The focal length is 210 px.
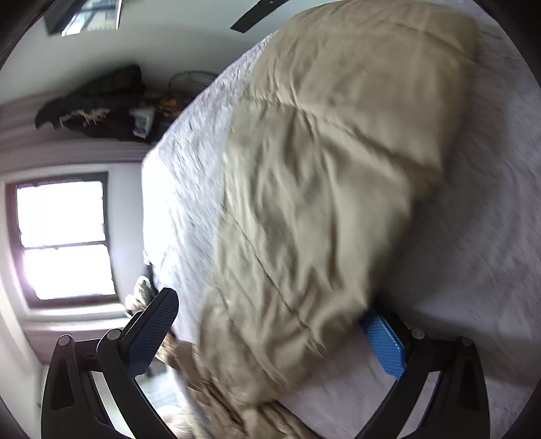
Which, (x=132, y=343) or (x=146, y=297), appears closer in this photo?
(x=132, y=343)

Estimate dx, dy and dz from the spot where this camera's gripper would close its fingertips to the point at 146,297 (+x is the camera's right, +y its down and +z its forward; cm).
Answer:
(-63.5, 32.5, 80.3)

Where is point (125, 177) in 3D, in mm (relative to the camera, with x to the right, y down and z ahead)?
(-1242, -456, 1494)

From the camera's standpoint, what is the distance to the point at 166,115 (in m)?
1.292

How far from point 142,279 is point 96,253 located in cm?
96.2

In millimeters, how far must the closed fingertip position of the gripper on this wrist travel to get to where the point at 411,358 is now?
96

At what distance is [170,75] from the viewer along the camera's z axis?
1.068 meters

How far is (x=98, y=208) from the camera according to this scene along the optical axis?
1.419 metres

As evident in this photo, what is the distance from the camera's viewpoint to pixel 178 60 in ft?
3.091

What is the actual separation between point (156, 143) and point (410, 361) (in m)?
1.820

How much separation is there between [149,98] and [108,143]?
494 millimetres

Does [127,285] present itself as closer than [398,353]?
No

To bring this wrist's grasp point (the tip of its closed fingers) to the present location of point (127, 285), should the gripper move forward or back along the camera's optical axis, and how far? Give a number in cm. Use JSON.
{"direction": "forward", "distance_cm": 155.9}

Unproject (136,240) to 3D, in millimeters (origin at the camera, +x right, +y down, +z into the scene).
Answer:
(-1205, 107, 1670)

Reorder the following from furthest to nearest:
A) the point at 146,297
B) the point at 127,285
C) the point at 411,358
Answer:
the point at 127,285, the point at 146,297, the point at 411,358

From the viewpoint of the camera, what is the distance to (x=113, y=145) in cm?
123.6

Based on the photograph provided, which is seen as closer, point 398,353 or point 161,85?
point 398,353

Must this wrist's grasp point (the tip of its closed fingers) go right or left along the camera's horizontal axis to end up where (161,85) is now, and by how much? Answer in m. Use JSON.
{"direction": "left", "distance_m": 0.796}

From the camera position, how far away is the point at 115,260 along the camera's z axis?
158.7cm

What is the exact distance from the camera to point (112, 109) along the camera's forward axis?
0.992 m

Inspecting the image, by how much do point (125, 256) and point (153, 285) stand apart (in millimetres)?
1013

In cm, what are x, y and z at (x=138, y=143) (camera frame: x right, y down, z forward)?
(-103.1, -69.1, 134.4)

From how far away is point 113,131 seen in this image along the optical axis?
117.5 centimetres

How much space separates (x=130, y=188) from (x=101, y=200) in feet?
1.011

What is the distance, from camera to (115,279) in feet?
5.291

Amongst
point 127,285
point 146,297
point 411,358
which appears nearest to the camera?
point 411,358

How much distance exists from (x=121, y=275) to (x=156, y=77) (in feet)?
5.781
